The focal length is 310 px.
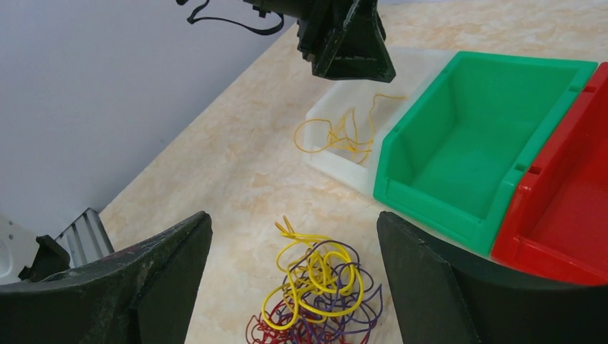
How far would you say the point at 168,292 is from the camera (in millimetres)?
99

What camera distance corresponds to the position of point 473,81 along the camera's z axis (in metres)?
0.337

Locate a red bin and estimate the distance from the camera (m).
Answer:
(566, 215), 0.264 m

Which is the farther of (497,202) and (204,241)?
(497,202)

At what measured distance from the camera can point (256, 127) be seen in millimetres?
571

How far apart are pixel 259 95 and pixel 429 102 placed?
0.403 m

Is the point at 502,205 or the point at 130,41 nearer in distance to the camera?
the point at 502,205

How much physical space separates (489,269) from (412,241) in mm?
29

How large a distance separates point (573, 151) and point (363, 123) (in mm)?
242

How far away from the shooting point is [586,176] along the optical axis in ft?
0.905

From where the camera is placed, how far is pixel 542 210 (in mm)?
263

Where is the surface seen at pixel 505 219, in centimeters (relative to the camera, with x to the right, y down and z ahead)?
(15.2, 3.4, 23.2)

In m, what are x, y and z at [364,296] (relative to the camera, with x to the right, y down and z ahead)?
(0.059, 0.119, 0.302)

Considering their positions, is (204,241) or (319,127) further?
(319,127)

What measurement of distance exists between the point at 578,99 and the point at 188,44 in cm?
69.7

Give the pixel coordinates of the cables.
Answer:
(316,302)

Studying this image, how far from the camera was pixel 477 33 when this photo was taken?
0.463 meters

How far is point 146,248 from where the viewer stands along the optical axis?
0.095m

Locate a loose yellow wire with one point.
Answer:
(340,137)

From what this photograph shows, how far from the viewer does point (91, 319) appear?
0.205ft
